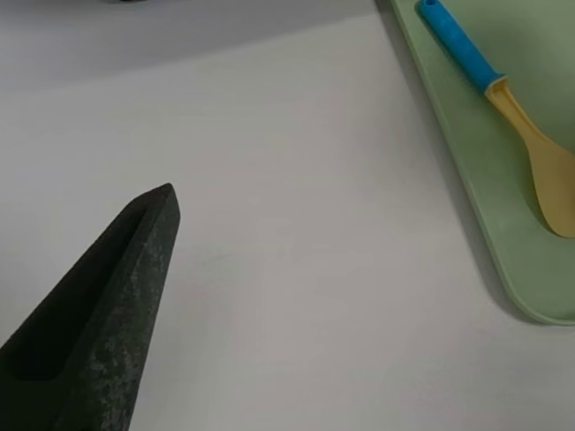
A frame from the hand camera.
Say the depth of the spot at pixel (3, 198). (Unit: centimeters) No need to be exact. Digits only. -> 33
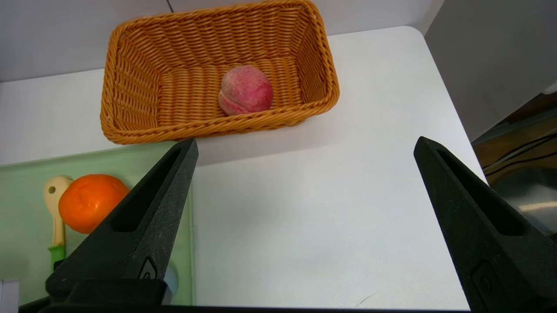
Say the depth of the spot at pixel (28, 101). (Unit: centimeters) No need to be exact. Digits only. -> 47
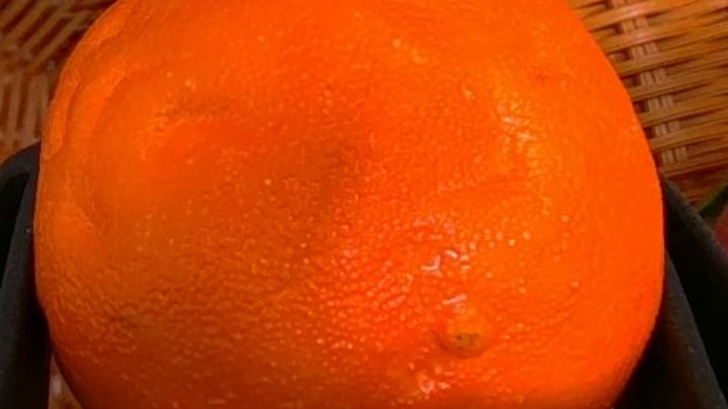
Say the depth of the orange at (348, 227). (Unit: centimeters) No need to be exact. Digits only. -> 7
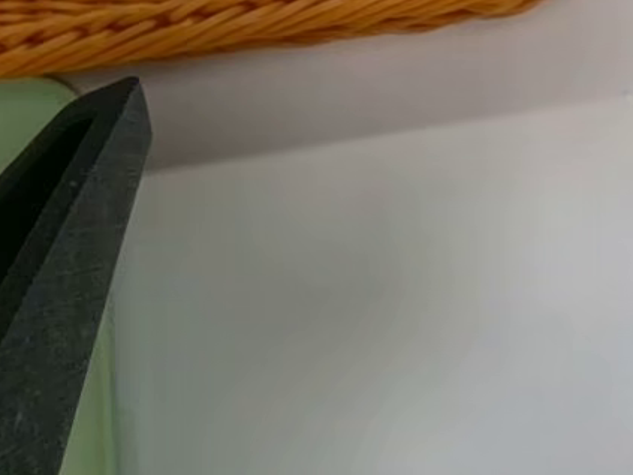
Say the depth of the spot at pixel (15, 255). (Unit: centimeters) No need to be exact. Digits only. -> 9
